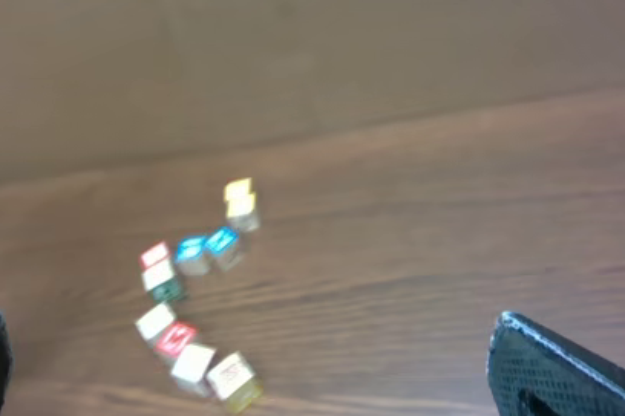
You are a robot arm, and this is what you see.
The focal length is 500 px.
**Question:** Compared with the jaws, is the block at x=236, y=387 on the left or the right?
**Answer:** Left

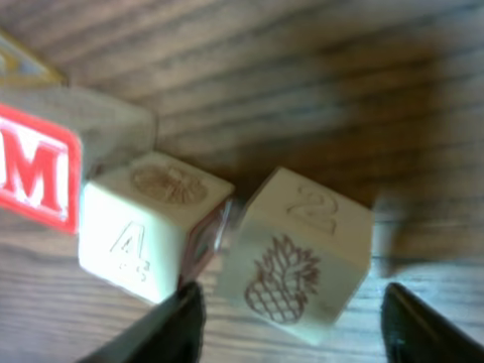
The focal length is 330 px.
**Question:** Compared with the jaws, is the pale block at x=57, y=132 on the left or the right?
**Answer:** Left

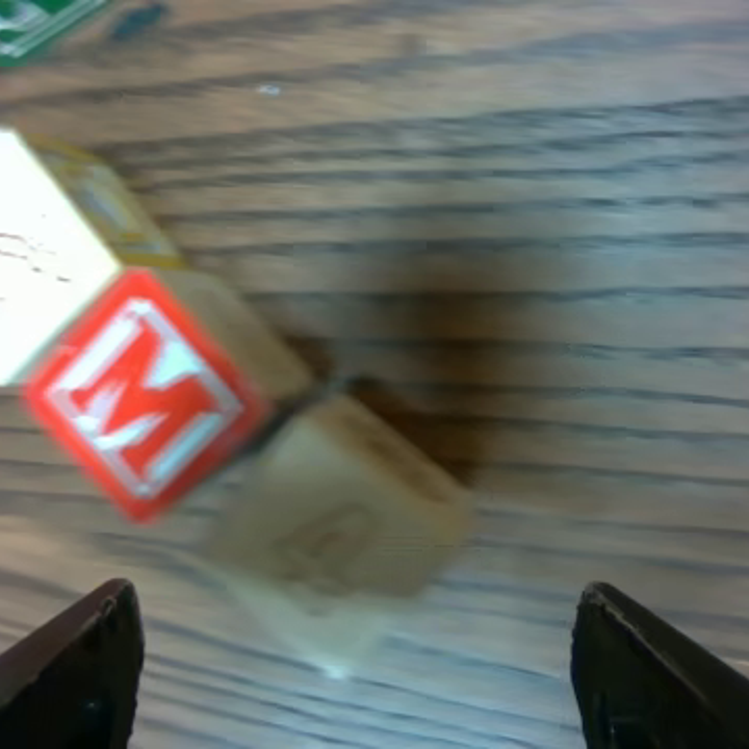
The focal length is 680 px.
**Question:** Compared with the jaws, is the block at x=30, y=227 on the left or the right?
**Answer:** Left

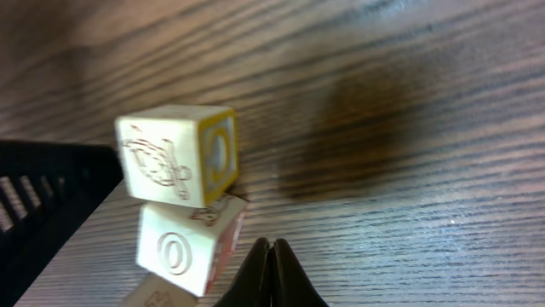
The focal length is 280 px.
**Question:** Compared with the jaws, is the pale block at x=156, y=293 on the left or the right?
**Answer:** Left

